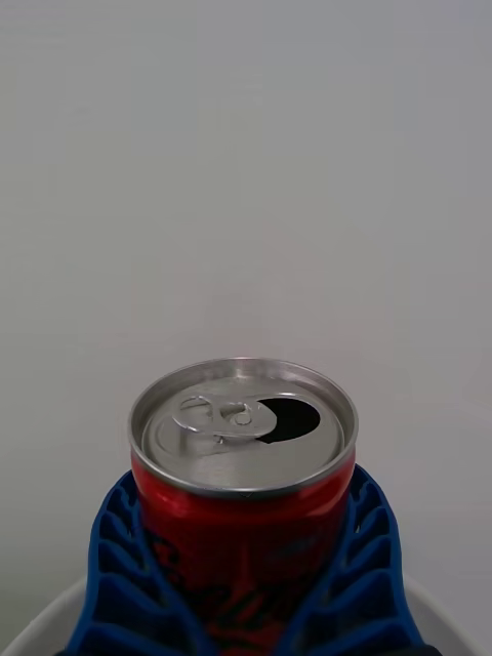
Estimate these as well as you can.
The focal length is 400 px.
In this image, the depth of pixel <473, 533> is roughly 24 centimetres.
Seen from the camera, pixel <349, 371> lies at a depth of 20 centimetres.
Taking depth into account, pixel <473, 533> and pixel <46, 482> are 25 centimetres apart.
The actual distance between pixel <439, 539> and pixel <421, 498> is close to 4 centimetres.
